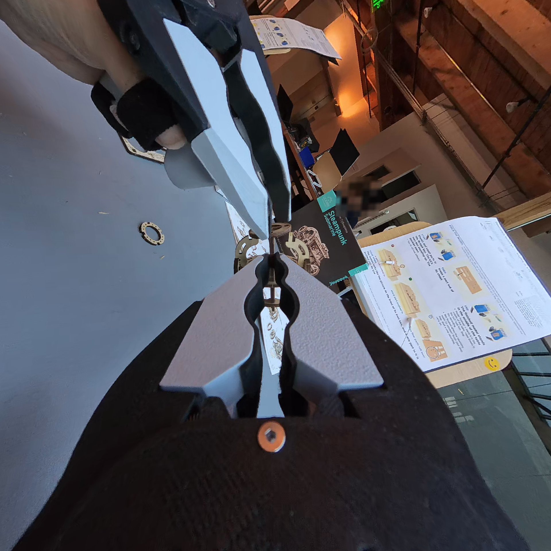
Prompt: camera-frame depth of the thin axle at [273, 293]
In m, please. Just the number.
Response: 0.158

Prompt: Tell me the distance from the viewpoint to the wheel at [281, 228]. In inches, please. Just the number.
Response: 5.9

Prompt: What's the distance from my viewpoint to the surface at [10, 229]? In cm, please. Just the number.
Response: 14.3

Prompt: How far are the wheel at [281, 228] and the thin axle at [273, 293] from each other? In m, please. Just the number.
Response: 0.044

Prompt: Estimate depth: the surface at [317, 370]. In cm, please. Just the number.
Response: 6.8

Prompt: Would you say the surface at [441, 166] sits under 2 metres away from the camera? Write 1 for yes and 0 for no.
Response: 0

